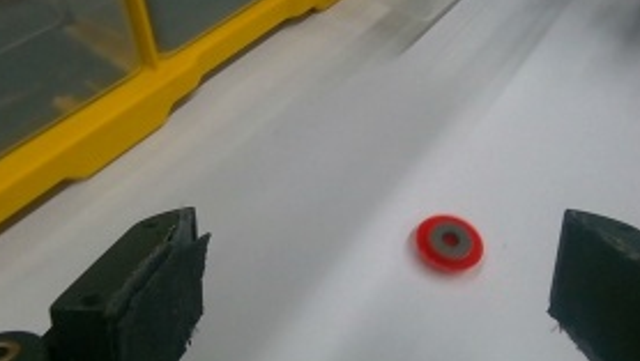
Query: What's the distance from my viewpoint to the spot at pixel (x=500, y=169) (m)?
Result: 0.250 m
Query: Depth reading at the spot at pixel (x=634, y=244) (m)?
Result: 0.080 m
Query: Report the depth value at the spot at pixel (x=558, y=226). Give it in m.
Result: 0.227 m
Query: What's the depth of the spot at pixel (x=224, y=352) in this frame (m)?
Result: 0.184 m
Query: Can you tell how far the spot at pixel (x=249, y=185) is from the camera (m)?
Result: 0.238 m
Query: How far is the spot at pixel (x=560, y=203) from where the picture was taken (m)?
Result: 0.236 m
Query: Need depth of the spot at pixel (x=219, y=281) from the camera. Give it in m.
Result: 0.203 m
